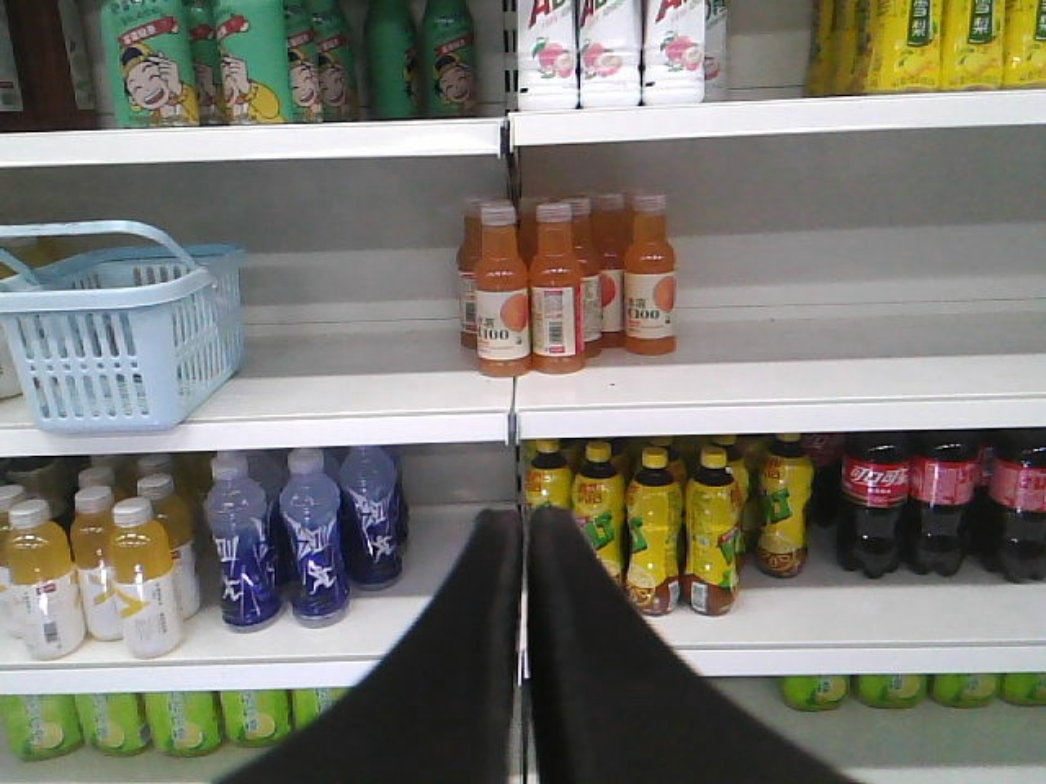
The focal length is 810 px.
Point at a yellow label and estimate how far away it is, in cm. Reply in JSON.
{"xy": [971, 49], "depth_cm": 81.2}
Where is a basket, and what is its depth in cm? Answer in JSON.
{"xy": [125, 335], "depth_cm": 78.4}
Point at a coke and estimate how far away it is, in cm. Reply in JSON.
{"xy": [873, 456], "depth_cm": 100.6}
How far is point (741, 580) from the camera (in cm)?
104.8
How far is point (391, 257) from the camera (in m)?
1.153
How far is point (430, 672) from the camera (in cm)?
7.5
